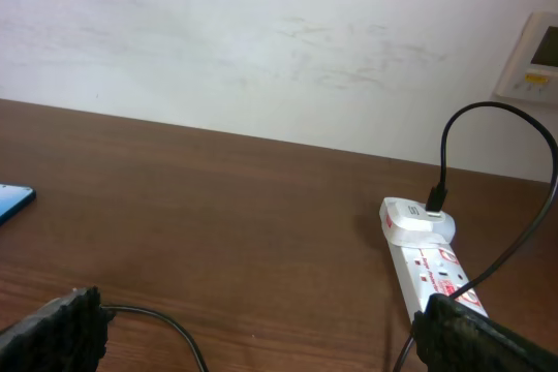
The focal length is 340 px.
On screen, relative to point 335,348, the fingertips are higher.
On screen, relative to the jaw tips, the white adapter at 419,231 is higher.
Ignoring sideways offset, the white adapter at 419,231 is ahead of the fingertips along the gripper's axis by 224 millimeters.
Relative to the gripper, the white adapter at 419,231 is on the right.
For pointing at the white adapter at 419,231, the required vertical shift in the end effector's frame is down.
